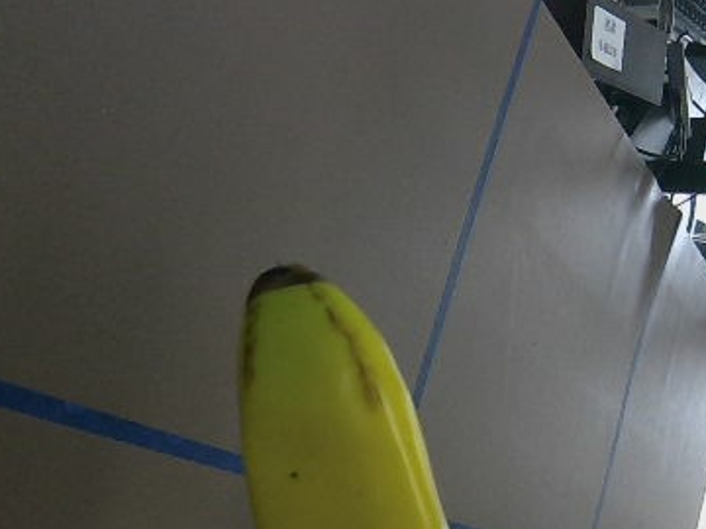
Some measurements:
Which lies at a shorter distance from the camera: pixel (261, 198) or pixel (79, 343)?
pixel (79, 343)

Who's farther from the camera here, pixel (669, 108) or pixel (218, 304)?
pixel (669, 108)

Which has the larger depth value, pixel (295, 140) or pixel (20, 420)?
pixel (295, 140)

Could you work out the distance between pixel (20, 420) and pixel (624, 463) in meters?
0.743

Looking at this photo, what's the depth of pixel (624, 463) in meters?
0.965

